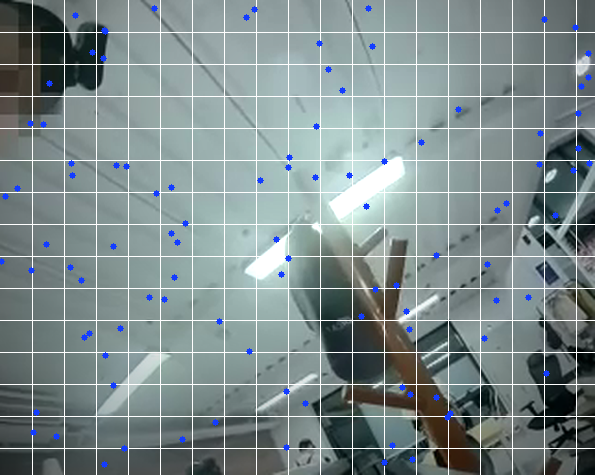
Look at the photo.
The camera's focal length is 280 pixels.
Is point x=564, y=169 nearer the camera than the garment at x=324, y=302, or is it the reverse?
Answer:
the garment at x=324, y=302
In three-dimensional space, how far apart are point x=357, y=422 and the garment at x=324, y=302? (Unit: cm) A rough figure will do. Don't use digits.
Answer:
five hundred sixteen centimetres
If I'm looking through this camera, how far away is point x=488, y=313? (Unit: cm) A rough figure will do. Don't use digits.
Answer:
four hundred fifteen centimetres
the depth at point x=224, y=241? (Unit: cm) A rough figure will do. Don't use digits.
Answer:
two hundred eleven centimetres
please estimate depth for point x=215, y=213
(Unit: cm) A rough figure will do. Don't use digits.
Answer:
one hundred ninety-three centimetres
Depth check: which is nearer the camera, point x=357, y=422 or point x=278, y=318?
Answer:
point x=278, y=318
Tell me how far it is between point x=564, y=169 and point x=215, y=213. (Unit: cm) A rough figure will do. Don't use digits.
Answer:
seven hundred sixty-one centimetres
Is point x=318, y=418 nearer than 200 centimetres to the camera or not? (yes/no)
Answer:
no
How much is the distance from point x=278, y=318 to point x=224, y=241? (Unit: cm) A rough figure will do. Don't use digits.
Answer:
one hundred thirty-two centimetres
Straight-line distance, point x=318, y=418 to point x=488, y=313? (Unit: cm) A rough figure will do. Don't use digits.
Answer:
three hundred seventy-three centimetres
